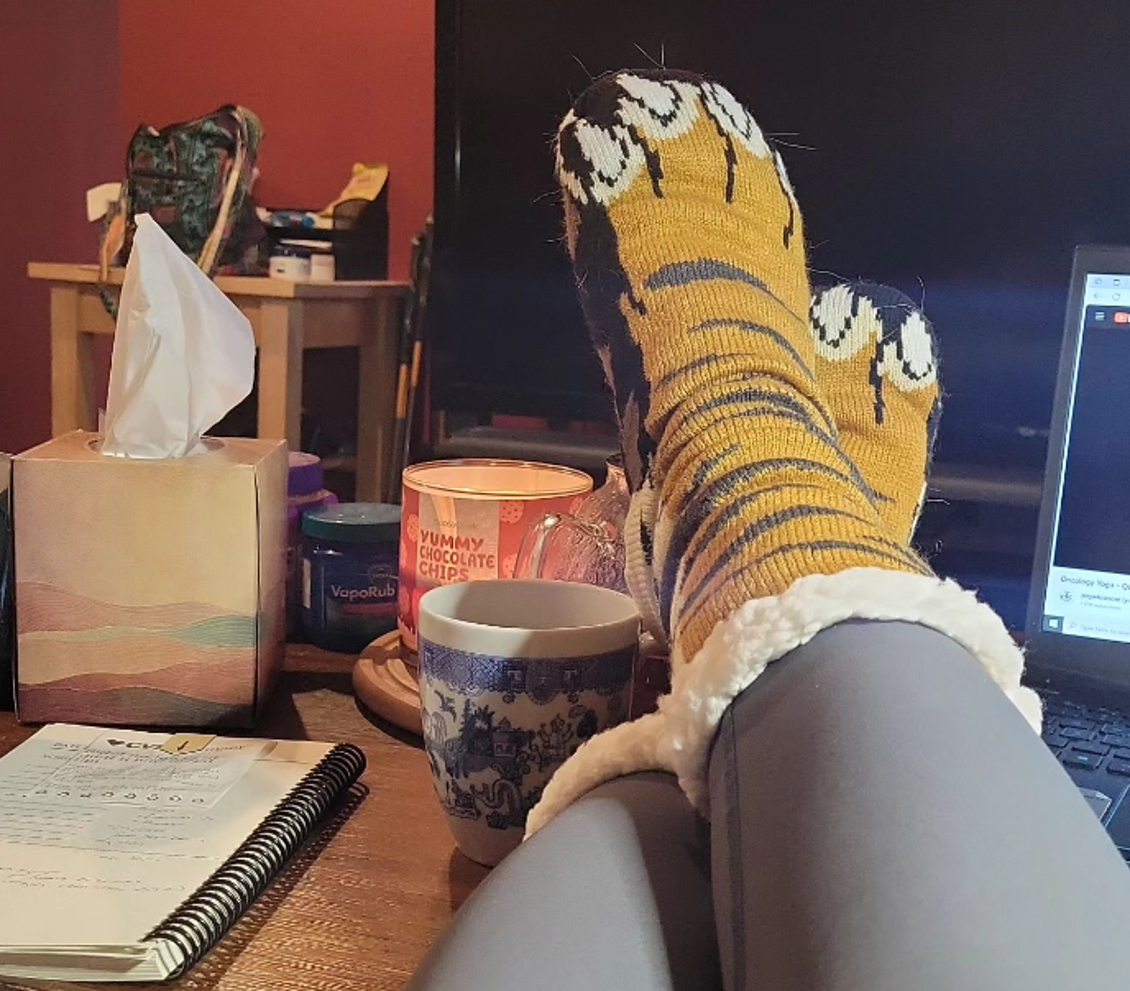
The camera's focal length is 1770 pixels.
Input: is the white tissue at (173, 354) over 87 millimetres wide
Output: no
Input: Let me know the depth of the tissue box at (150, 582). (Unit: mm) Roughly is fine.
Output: It's roughly 782 millimetres from the lens.
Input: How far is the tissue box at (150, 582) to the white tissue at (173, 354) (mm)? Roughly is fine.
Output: It comes to 105 millimetres.
